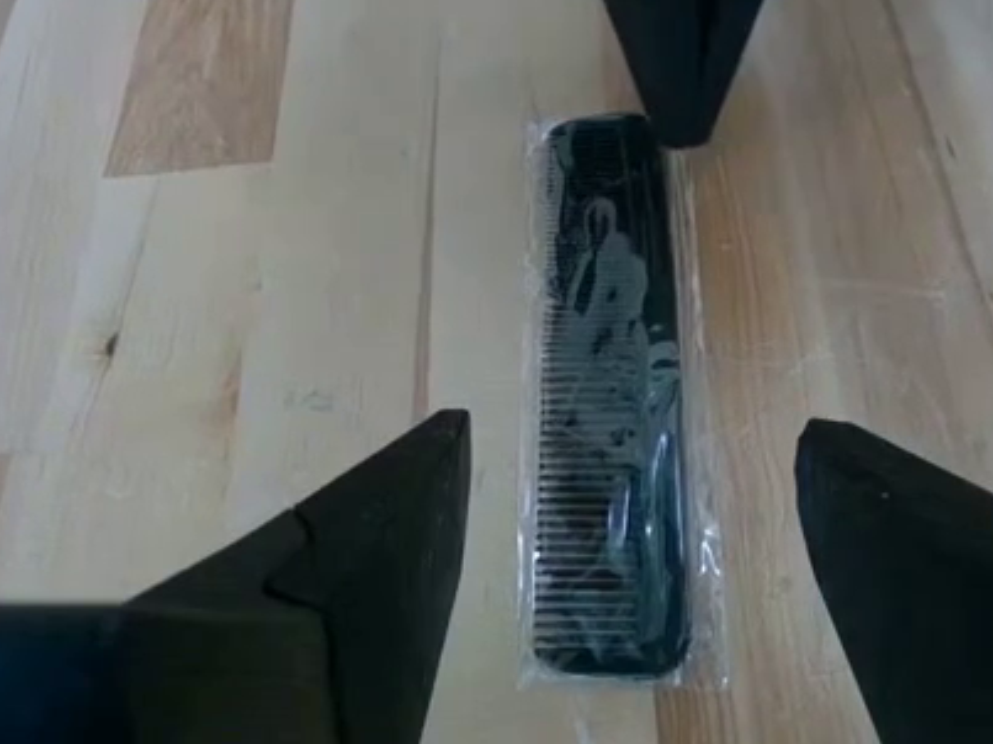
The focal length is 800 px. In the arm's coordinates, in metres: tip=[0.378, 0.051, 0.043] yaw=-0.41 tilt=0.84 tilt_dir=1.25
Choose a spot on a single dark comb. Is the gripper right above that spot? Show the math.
Single dark comb: pixel (609, 392)
Spot straight below the gripper: (640, 526)
Error right in the image ≈ -0.005 m
Error up in the image ≈ 0.028 m
Image right, in the arm's axes = (cos(yaw), sin(yaw)) = (cos(-0.41), sin(-0.41)) = (0.917, -0.399)
Image up, in the arm's axes = (-sin(yaw), cos(yaw)) = (0.399, 0.917)
Move = error right * image right + error up * image up = -0.005 * (0.917, -0.399) + 0.028 * (0.399, 0.917) = (0.007, 0.028) m
Goal = tip + move = (0.378, 0.051) + (0.007, 0.028) = (0.385, 0.079) m
Length of the move = sqrt(0.007^2 + 0.028^2) = 0.029 m
Lined up (within 0.02 m)? 0.029 >= 0.02, so no
